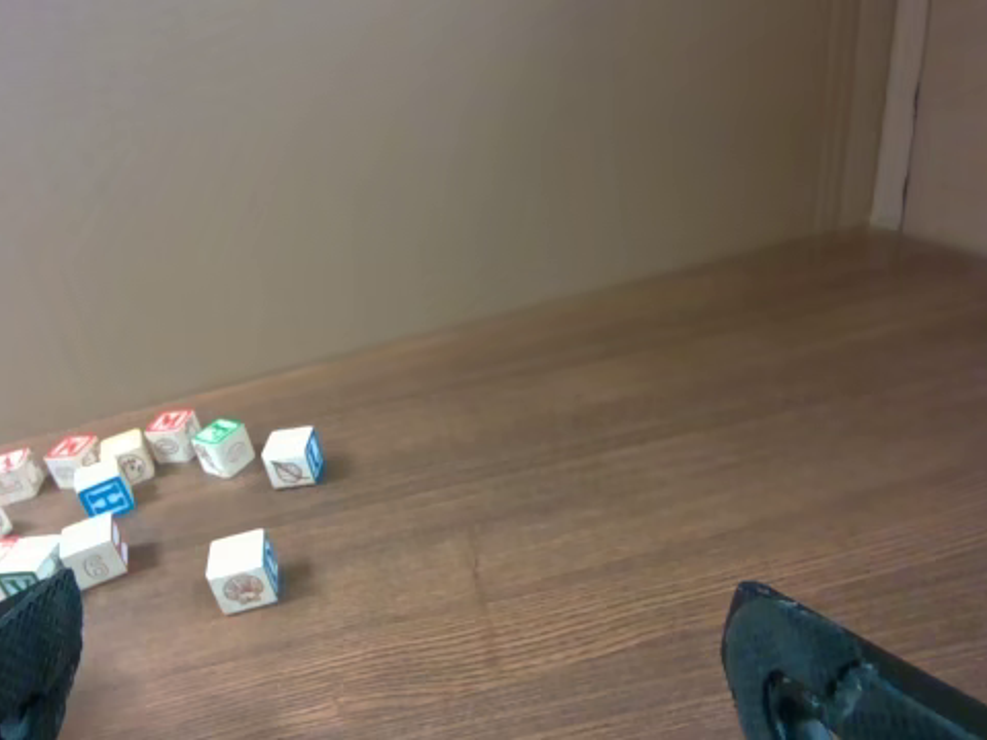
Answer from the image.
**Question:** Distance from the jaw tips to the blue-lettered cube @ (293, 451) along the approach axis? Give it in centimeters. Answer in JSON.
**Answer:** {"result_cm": 30.9}

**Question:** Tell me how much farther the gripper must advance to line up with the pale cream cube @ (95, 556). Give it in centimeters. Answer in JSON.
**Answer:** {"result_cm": 24.1}

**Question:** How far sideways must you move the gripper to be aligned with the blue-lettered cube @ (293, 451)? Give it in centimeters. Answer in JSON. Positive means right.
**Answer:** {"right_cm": -7.5}

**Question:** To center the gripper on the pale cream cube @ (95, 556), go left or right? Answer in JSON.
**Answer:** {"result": "left"}

